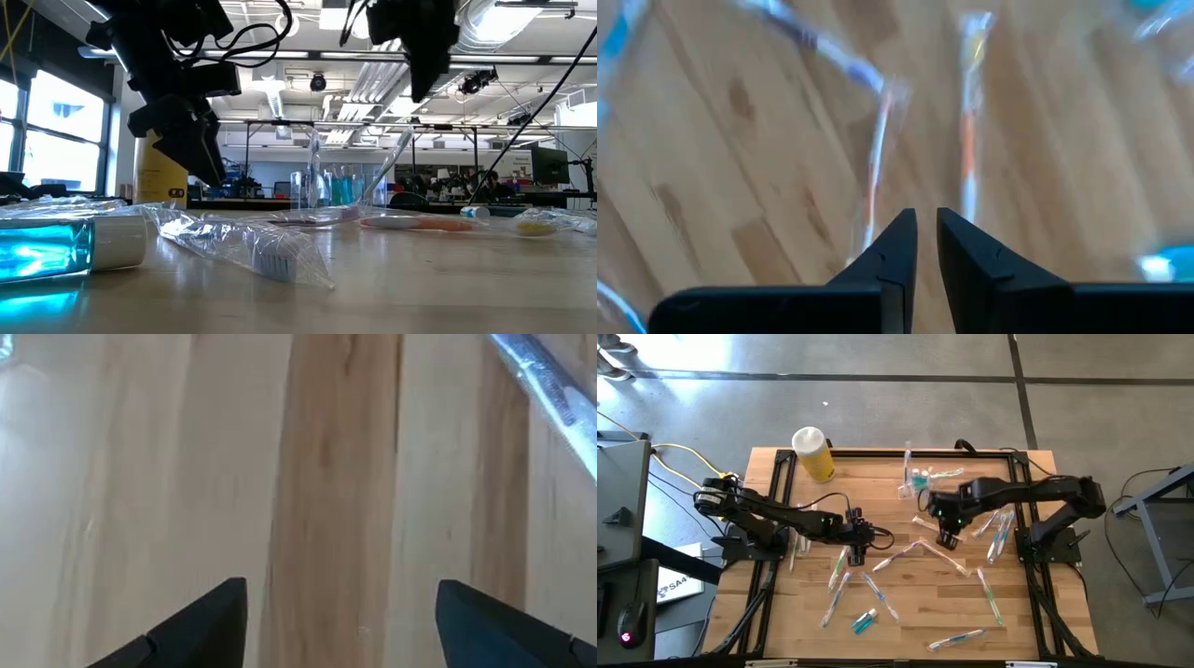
In 3D, how far are the fingertips from the wrapped toothbrush at (x=589, y=443)? Round it.
About 10cm.

